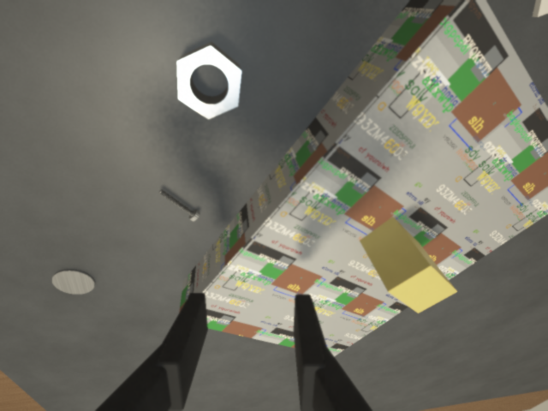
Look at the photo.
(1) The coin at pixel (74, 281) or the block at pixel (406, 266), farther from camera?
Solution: The coin.
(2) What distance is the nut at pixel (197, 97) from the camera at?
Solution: ~12.3 cm.
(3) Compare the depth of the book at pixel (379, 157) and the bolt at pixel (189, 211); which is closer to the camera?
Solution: The book.
